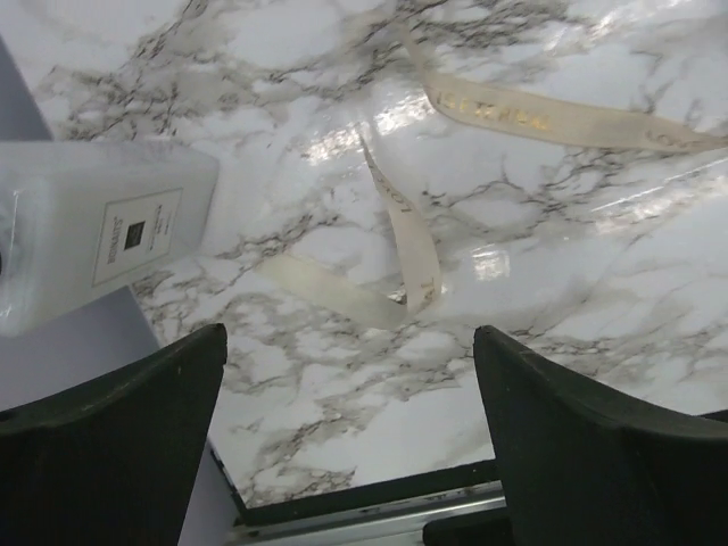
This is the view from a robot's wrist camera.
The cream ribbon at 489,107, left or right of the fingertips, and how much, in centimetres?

8.4 right

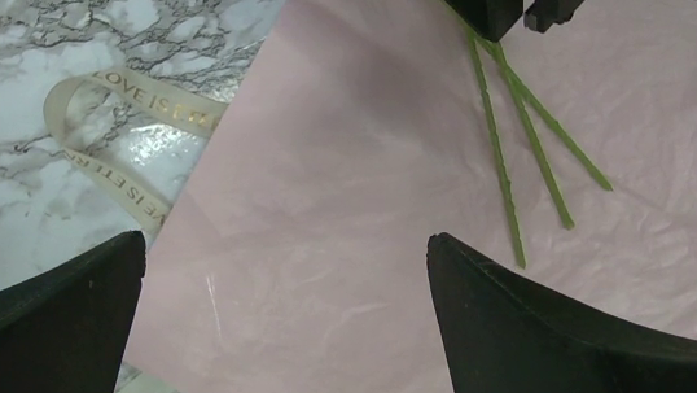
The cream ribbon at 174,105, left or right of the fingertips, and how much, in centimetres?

7.8 left

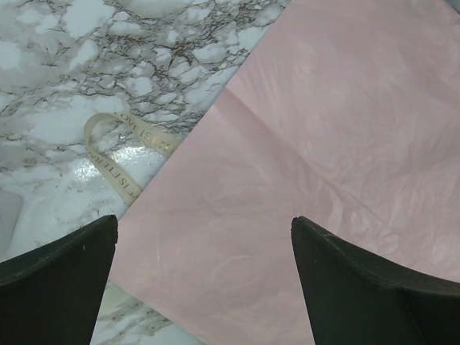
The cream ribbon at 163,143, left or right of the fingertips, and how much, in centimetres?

5.7 left

